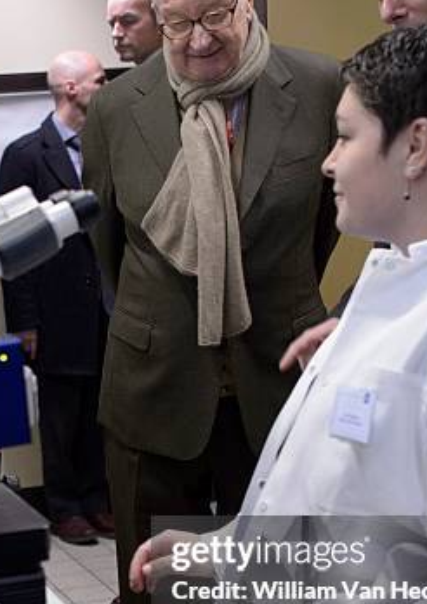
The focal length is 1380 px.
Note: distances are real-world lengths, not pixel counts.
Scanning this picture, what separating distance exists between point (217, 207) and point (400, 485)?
122 cm

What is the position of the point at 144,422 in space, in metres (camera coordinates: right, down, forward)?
(-0.14, 0.24, 2.74)

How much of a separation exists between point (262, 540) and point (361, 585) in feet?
0.64

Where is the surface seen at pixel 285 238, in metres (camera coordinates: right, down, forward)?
(0.14, -0.13, 2.75)

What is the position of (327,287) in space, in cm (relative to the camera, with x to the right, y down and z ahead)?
(42, -5, 512)

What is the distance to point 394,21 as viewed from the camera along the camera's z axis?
225 centimetres

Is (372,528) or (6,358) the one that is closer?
(6,358)

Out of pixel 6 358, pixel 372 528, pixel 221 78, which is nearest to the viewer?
pixel 6 358

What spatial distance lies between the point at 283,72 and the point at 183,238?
405 mm

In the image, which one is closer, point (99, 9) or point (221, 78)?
point (221, 78)

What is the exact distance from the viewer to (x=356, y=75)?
166 centimetres

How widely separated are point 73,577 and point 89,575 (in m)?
0.05

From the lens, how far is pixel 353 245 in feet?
16.6

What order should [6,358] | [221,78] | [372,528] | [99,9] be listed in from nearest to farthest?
[6,358] → [372,528] → [221,78] → [99,9]

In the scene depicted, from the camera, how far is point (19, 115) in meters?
5.46

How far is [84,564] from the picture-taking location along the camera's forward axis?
4566 mm

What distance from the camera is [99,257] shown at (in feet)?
9.84

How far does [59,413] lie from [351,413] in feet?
11.4

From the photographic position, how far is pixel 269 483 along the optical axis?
1.68 m

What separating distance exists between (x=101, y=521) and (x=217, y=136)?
2600mm

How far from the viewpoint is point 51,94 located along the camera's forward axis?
5421 millimetres

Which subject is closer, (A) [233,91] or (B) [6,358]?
(B) [6,358]

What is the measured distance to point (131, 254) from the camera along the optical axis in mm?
2817
